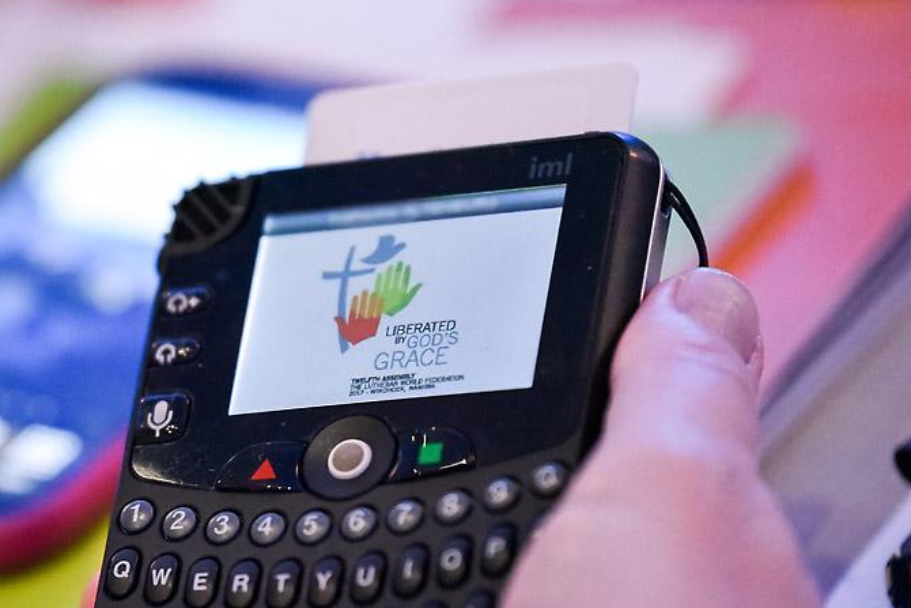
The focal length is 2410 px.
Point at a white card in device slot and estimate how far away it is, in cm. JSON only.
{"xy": [467, 113], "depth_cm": 38.4}
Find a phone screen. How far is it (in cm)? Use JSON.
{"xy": [16, 309], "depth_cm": 50.6}
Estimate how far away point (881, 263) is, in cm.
46.9
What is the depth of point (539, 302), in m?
0.36
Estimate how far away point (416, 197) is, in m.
0.37
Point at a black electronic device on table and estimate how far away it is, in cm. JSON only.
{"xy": [351, 475], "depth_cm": 35.6}
